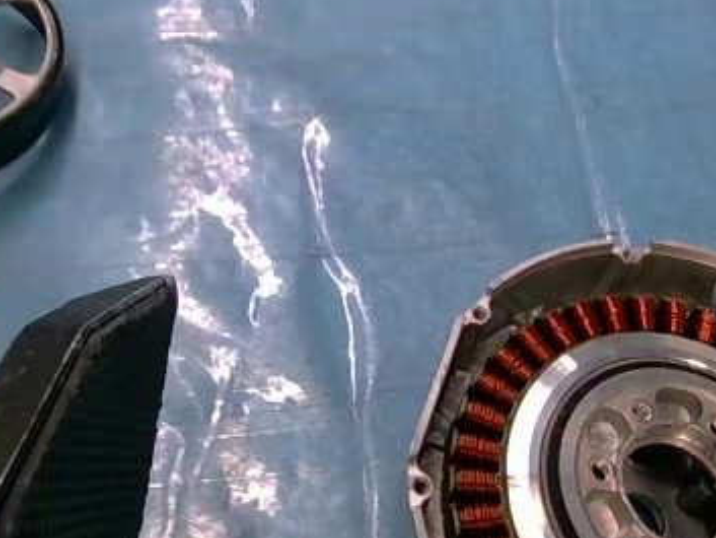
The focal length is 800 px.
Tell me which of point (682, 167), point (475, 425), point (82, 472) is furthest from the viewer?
point (682, 167)

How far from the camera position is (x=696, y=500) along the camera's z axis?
0.475 feet

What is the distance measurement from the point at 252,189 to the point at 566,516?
104 mm

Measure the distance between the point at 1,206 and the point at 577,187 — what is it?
141 mm

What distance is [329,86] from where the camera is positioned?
0.703 ft

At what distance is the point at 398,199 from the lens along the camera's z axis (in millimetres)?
196

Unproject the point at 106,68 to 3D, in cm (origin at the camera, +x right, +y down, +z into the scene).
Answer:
(-6.8, -5.4, 21.3)

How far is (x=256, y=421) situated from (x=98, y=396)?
0.09 metres

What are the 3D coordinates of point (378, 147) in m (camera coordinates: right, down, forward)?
(0.005, -0.031, 0.205)

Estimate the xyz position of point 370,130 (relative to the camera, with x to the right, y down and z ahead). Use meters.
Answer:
(0.003, -0.036, 0.207)

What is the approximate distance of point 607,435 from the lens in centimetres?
14.3

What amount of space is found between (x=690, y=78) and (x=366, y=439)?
0.14m

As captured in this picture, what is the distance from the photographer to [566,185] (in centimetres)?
20.2

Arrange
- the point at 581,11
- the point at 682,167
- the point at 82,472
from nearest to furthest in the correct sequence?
the point at 82,472 < the point at 682,167 < the point at 581,11

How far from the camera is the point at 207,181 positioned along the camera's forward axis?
0.642 ft

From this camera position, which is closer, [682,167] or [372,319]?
[372,319]

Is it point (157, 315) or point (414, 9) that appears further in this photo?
point (414, 9)

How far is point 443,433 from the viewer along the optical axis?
14.4cm

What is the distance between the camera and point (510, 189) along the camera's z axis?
20.0 cm

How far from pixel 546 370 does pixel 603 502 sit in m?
0.03

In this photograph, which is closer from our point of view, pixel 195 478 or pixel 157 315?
pixel 157 315

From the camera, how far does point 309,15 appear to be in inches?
8.97

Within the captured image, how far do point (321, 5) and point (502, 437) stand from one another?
14.3 centimetres
